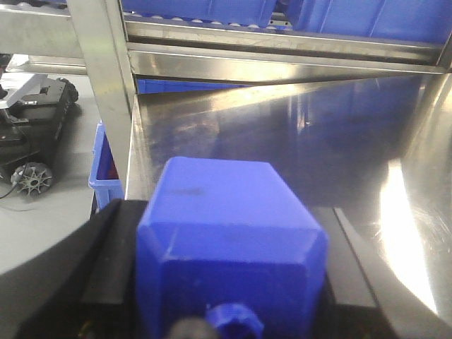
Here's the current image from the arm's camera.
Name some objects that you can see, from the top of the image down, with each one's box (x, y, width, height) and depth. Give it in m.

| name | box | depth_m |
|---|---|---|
| metal shelf rack | [0, 0, 452, 185] | 0.483 |
| black wheeled robot base | [0, 76, 78, 119] | 1.454 |
| blue plastic bin | [88, 123, 36, 86] | 0.858 |

